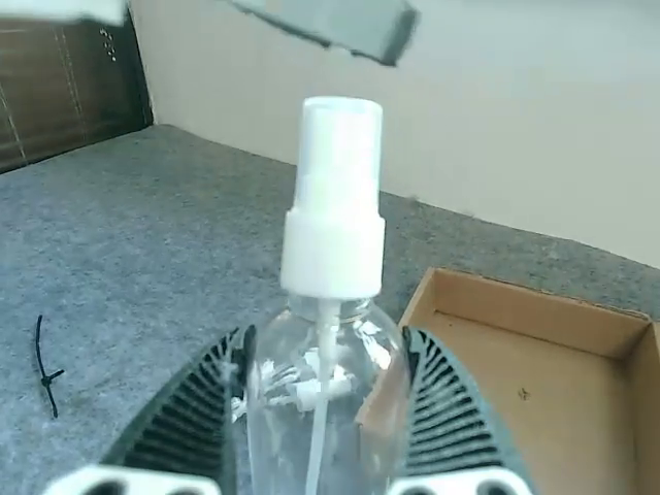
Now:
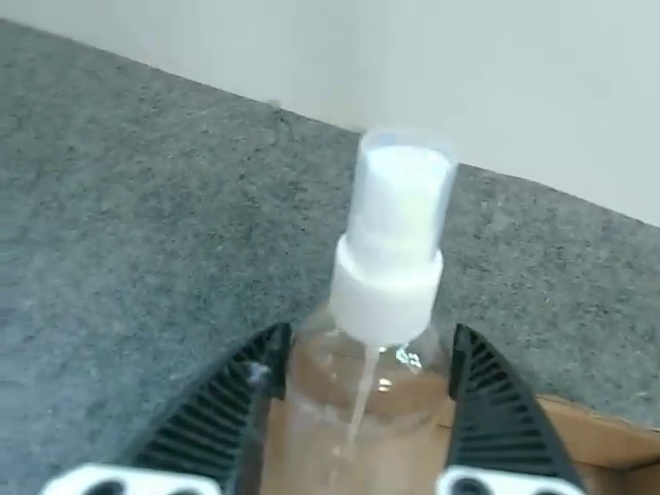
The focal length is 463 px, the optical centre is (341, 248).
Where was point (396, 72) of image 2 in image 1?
[490, 176]
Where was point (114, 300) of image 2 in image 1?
hidden
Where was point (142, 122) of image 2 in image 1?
hidden
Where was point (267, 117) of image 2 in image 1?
[409, 203]
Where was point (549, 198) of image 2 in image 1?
[586, 249]
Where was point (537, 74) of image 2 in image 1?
[569, 174]
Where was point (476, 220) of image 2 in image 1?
[539, 255]
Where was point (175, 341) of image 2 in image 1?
hidden
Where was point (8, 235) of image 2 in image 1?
[274, 240]
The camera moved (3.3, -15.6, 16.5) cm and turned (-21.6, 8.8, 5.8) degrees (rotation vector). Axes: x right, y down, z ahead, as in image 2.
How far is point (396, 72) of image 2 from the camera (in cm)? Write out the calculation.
In image 1: (490, 176)
Lens distortion: small
With the camera's turn undone = (490, 176) rotated by (21.6, -8.8, -5.8) degrees = (412, -31)
Shift in y = -31 − 72 = -103 px
Pixels from centre = -31 − 248 = -279 px
Depth = (focal length × move down − pixels from centre × move ahead) ÷ shift = (463 × (-15.6) − (-279) × 16.5) ÷ (-103) = (-7222.8 − (-4603.5)) ÷ (-103) = -2619.3 ÷ (-103) = 25.4 cm
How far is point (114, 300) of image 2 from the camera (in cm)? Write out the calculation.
In image 1: hidden, so can't triangulate
Depth by eye ≈ 22.5 cm
